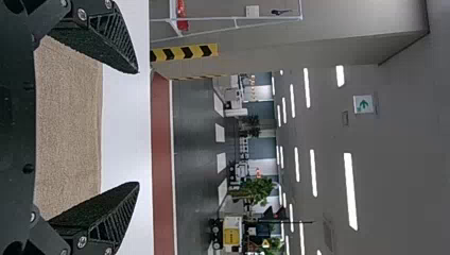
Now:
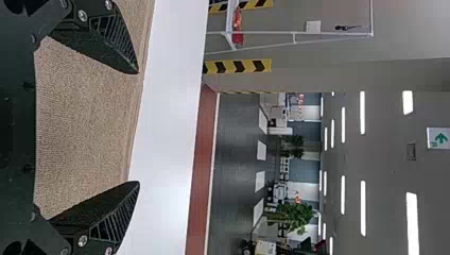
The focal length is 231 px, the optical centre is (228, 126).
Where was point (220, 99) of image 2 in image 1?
[172, 86]
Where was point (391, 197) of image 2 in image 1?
[333, 159]
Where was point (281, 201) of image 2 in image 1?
[244, 178]
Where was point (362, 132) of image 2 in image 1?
[308, 106]
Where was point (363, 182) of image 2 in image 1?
[312, 150]
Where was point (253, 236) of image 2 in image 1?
[219, 214]
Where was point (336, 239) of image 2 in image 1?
[295, 205]
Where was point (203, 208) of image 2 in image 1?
[168, 193]
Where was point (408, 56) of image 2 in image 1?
[331, 36]
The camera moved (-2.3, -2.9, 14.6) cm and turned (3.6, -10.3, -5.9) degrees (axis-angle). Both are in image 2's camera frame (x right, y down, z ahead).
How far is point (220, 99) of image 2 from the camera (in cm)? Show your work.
Match in image 1: (172, 86)
Lens distortion: small
Corrected for the turn = (172, 86) rotated by (-3.6, 10.3, 5.9) degrees = (218, 98)
Shift in x = 218 − 220 = -2 px, too small to triangulate
Depth ≈ 336.7 cm
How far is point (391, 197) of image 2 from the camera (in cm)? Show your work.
Match in image 1: (333, 159)
Lens distortion: small
Corrected for the turn = (333, 159) rotated by (-3.6, 10.3, 5.9) degrees = (385, 193)
Shift in x = 385 − 391 = -6 px, too small to triangulate
Depth ≈ 403.9 cm
